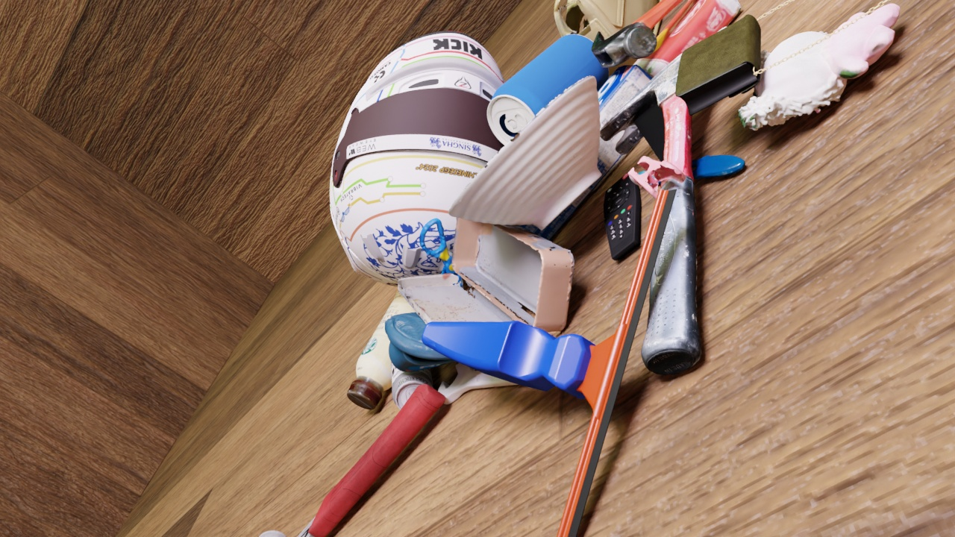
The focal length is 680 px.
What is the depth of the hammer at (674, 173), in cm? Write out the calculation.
Edges: (654, 76), (676, 374)
Actual size across the view ≈ 22.8 cm
Size in pixels = √((676 − 654)² + (374 − 76)²) = 299 px
Depth = focal length × actual size ÷ size in pixels = 680 × 22.8 ÷ 299 = 51.9 cm
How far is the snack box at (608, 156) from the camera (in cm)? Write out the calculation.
Edges: (641, 68), (545, 238)
Actual size across the view ≈ 21.2 cm
Size in pixels = √((641 − 545)² + (238 − 68)²) = 195 px
Depth = focal length × actual size ÷ size in pixels = 680 × 21.2 ÷ 195 = 73.9 cm
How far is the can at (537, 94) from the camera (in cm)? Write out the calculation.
Edges: (487, 120), (593, 54)
Actual size across the view ≈ 14.1 cm
Size in pixels = √((593 − 487)² + (120 − 54)²) = 125 px
Depth = focal length × actual size ÷ size in pixels = 680 × 14.1 ÷ 125 = 76.7 cm
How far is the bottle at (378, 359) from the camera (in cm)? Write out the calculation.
Edges: (397, 293), (363, 408)
Actual size across the view ≈ 15.3 cm
Size in pixels = √((397 − 363)² + (408 − 293)²) = 120 px
Depth = focal length × actual size ÷ size in pixels = 680 × 15.3 ÷ 120 = 86.7 cm
